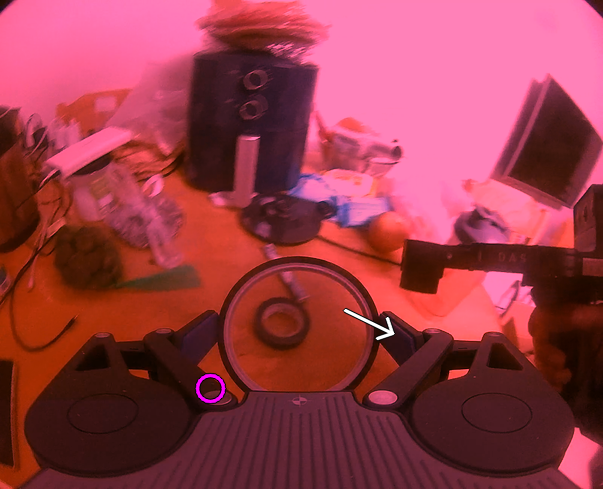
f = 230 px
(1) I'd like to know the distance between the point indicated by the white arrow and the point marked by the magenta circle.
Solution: ~9.0 centimetres
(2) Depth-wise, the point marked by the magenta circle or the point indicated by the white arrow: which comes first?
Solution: the point marked by the magenta circle
